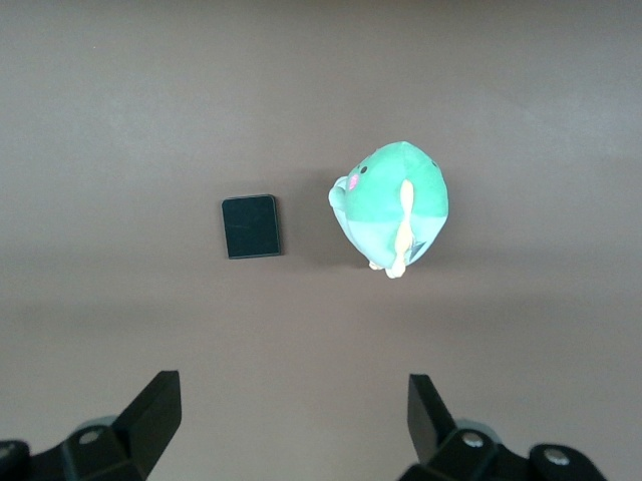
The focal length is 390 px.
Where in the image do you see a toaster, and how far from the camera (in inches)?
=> Toaster not visible.
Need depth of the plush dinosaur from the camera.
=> About 14.0 inches.
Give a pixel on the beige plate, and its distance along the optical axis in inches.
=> Beige plate not found.
